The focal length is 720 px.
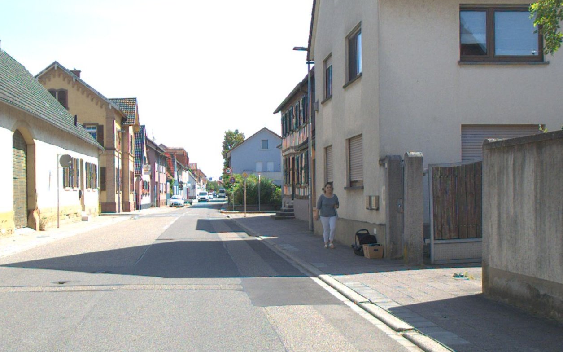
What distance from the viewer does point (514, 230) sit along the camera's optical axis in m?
9.42

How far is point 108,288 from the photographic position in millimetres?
11587

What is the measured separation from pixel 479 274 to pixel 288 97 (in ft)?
87.5

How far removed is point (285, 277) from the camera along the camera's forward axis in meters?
13.0

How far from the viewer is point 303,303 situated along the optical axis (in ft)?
32.8

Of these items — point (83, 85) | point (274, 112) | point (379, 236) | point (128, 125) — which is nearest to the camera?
point (379, 236)

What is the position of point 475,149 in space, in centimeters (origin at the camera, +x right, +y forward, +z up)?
(439, 1671, 56)

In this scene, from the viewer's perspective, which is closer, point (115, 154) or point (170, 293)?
point (170, 293)

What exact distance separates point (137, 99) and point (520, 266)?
61.8m

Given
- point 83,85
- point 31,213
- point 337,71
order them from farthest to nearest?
point 83,85, point 31,213, point 337,71

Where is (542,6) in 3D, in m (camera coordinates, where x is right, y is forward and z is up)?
(2.00, 5.73, 1.24)

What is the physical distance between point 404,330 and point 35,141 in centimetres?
2440

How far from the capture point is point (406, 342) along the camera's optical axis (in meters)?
7.52

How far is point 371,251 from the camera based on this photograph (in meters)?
15.7

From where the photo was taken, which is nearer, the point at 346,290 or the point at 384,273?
the point at 346,290

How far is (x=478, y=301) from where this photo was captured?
383 inches

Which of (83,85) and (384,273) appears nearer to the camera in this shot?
(384,273)

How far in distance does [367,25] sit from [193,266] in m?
7.00

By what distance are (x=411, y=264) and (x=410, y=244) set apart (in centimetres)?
37

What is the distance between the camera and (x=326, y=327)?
8256mm

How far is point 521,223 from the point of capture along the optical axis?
30.2ft

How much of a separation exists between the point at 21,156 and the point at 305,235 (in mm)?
12187

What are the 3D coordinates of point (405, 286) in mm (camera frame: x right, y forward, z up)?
(1923, 11323, -1633)
